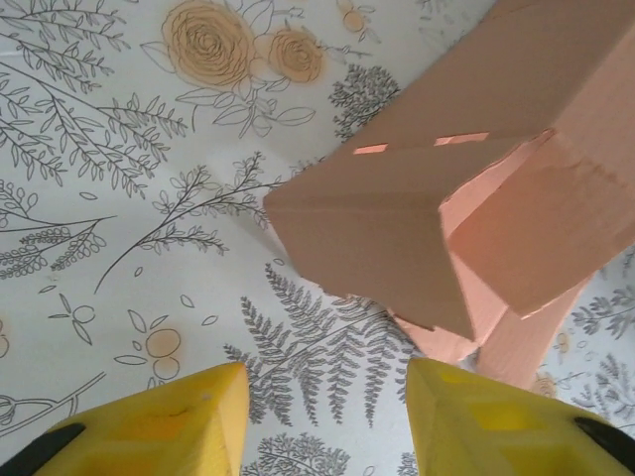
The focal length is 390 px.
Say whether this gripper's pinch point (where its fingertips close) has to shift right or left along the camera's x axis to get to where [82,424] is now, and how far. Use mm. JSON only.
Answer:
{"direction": "left", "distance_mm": 42}

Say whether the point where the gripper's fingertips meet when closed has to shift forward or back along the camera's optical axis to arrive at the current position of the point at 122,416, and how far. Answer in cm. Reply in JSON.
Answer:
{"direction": "back", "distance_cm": 2.6}

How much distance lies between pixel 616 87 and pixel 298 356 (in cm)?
15.2

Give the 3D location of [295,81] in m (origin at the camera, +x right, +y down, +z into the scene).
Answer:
(-0.012, -0.076, 0.187)

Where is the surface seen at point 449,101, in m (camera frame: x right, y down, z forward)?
(0.053, -0.056, 0.157)

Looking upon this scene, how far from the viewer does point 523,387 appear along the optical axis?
0.778 ft

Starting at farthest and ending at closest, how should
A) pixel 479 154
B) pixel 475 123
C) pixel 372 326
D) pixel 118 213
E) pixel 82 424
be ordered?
pixel 372 326 > pixel 118 213 > pixel 475 123 > pixel 479 154 > pixel 82 424

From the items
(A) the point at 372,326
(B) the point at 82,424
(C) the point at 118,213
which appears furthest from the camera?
(A) the point at 372,326

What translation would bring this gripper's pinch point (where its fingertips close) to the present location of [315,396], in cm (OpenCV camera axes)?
(-0.5, 3.9, 8.5)

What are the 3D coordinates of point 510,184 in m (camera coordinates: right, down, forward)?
(0.054, -0.015, 0.109)

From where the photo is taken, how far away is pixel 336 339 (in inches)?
7.32

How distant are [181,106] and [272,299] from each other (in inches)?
3.62

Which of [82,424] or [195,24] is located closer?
[82,424]

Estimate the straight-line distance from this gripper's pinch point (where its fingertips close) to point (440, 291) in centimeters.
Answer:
3.8

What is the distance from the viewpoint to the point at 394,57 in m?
0.215

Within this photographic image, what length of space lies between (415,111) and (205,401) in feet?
0.484

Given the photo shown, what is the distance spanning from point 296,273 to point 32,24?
0.459 ft

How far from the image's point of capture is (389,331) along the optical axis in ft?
0.654

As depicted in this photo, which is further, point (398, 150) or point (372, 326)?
point (372, 326)

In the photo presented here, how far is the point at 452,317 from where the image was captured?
0.108 meters

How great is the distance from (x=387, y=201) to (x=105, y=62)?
0.129 m

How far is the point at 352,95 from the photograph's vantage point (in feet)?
0.659

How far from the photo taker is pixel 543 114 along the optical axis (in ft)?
0.352

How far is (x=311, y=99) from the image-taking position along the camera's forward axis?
0.190 metres

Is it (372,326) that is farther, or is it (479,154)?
(372,326)

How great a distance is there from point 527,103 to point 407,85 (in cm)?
11.0

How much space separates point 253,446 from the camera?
0.165m
